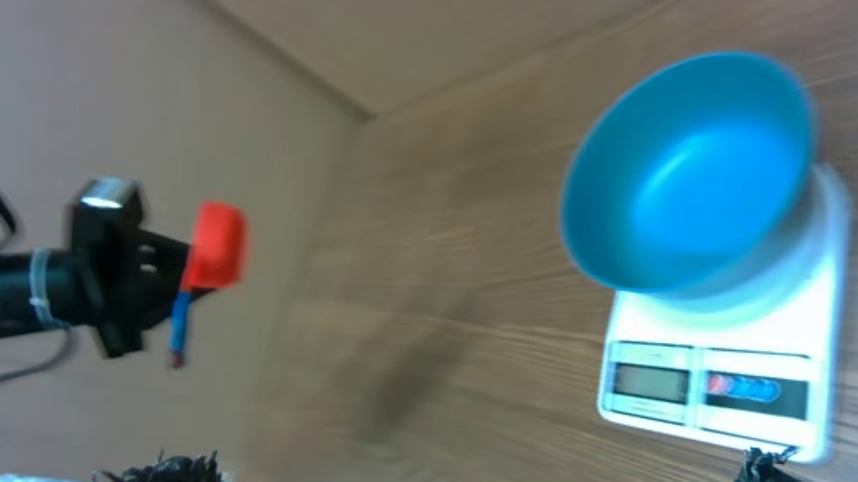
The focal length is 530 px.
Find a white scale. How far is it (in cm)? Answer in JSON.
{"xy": [719, 352], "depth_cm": 35.4}
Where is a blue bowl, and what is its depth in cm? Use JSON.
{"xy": [695, 156], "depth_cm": 39.3}
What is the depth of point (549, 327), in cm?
50.0
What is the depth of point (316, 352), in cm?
83.0
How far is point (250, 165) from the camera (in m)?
0.909
